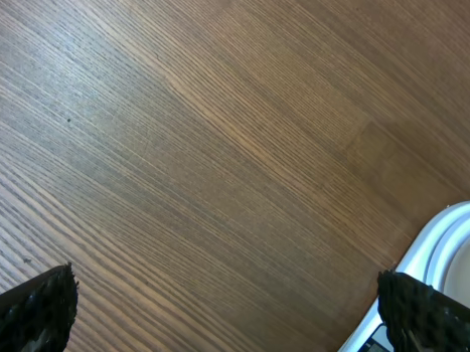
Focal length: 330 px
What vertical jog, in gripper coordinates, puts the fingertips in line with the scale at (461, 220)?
Down: 3.6 inches
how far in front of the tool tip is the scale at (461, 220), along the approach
6.5 inches
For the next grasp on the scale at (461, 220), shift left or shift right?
Right
